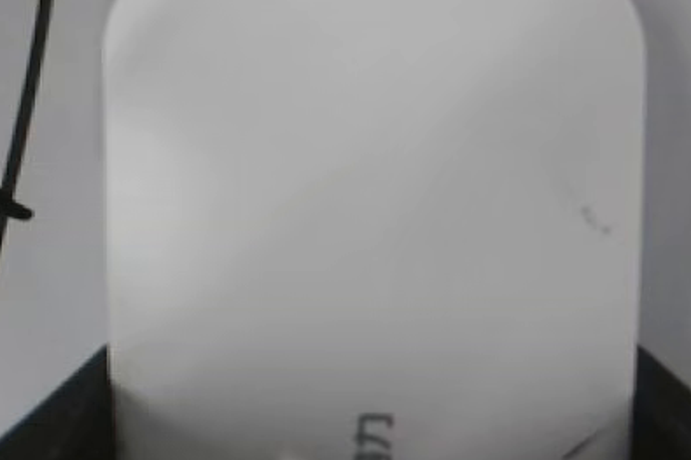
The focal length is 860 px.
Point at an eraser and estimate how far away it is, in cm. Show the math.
Position in the image: (373, 264)
Endpoints: (109, 293), (639, 293)
Apparent size = 639 − 109 = 530 px
Physical size ≈ 6.1 cm
Distance from the camera = focal length × physical size ÷ apparent size = 860 × 6.1 ÷ 530 = 9.9 cm
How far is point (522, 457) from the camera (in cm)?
10.0
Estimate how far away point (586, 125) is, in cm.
9.6
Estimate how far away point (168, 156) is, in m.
0.10
